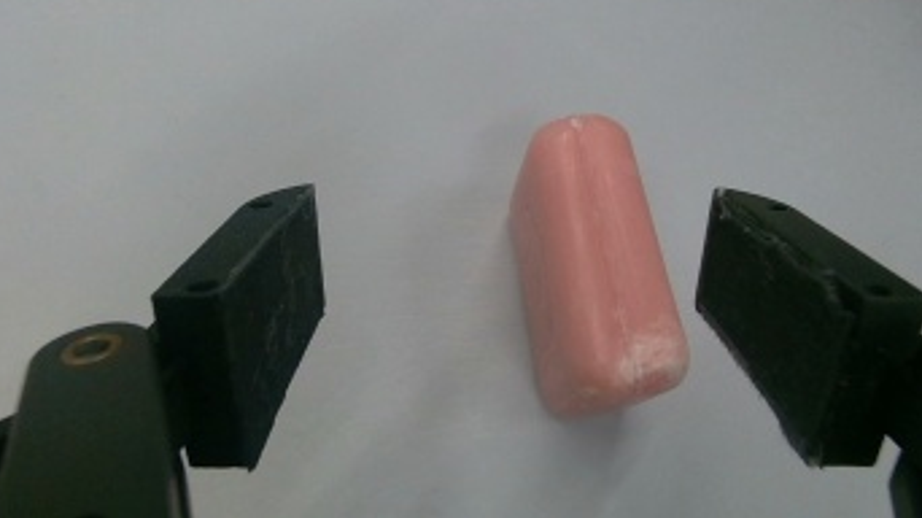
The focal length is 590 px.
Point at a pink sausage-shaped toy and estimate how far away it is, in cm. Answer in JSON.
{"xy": [602, 322], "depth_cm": 14.0}
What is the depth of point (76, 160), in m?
0.205
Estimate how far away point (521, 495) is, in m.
0.172
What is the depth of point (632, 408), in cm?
18.5
